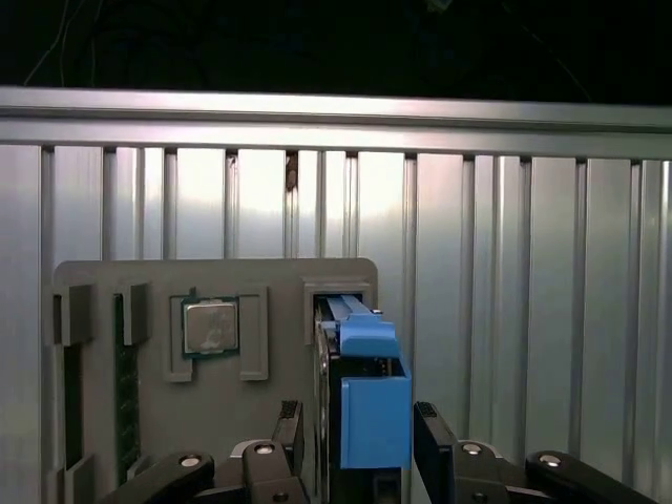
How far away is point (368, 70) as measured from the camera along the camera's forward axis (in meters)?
1.081

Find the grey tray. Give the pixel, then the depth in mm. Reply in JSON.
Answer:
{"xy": [105, 282], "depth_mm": 262}

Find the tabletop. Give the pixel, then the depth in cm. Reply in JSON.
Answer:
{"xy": [526, 314], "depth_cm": 28.6}

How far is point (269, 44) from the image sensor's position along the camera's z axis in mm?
1044

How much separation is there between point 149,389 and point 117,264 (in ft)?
0.272

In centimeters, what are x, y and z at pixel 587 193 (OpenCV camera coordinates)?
(17.4, -4.4, 28.5)

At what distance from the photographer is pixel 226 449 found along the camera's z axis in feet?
0.875

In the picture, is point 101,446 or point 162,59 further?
point 162,59

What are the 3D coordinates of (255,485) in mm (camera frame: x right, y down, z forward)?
(-17, 49, 89)

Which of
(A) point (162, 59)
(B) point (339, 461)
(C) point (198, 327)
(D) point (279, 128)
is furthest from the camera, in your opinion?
(A) point (162, 59)

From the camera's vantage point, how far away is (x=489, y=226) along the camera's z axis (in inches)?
11.15

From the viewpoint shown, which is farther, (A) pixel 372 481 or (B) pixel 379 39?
(B) pixel 379 39

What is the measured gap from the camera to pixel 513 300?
285 millimetres

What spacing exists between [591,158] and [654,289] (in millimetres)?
103

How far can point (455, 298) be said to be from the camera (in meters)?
0.283

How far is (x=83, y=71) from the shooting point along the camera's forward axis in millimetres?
1017

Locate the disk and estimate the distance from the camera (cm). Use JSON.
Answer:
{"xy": [370, 404], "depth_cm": 11.7}

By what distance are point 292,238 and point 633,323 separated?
24.6 cm

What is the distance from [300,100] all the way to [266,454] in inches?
9.04

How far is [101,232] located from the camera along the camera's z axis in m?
0.270
